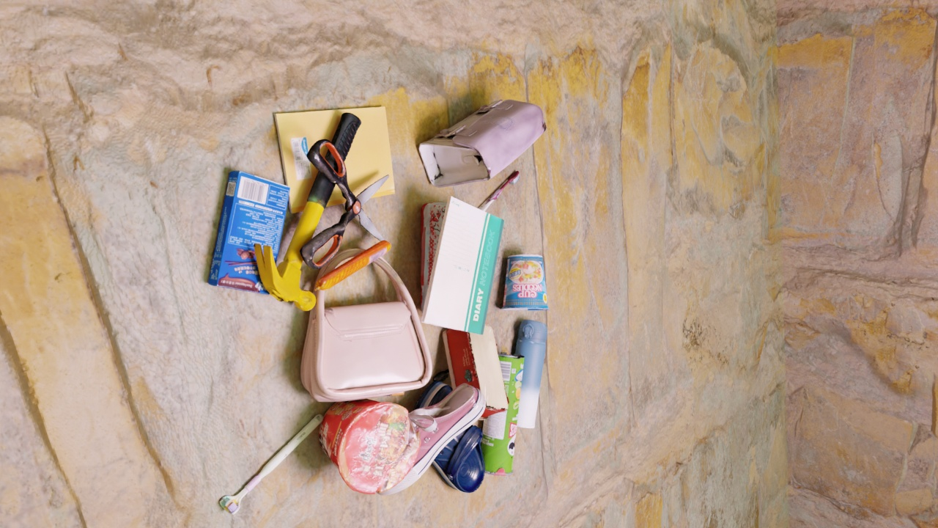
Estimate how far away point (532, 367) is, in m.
1.36
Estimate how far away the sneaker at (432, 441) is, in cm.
111.1
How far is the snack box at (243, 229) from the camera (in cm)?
92.6
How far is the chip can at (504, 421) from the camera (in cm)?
133.6
